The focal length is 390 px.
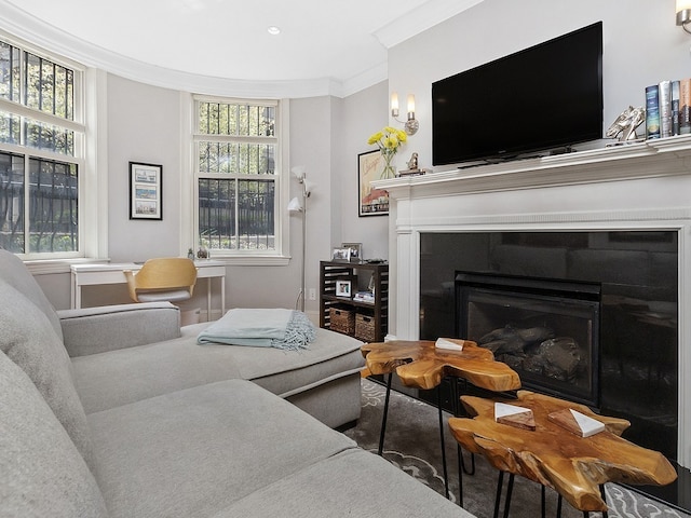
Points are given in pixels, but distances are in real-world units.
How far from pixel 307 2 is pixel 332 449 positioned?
2.96m

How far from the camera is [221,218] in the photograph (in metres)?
4.37

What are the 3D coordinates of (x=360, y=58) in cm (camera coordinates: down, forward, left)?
(-190, 371, -14)

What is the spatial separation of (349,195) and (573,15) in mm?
2510

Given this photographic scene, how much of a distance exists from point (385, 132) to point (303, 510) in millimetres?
2823

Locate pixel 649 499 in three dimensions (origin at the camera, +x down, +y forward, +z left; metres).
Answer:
(0.88, 1.44, -1.12)

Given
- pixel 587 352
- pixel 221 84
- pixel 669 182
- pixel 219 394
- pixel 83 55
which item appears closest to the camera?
pixel 219 394

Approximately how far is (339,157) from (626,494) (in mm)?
3664

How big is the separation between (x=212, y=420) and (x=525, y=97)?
7.57ft

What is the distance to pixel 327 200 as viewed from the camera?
4.28 meters

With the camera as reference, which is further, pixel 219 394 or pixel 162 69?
pixel 162 69

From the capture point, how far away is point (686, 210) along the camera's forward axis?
1.68 metres

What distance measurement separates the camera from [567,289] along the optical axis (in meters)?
2.11

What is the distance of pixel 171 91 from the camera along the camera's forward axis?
4.05 metres

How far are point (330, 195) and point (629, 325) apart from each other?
9.90ft

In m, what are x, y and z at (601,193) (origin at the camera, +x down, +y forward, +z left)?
(-0.33, 1.96, -1.28)

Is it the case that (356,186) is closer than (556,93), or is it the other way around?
(556,93)

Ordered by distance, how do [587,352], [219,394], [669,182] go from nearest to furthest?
[219,394] → [669,182] → [587,352]

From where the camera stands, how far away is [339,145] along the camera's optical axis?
14.2 feet

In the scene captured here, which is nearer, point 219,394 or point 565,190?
point 219,394

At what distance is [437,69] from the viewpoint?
2.82 m

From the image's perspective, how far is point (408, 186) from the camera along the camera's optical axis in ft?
9.30

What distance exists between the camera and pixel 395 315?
10.4 ft
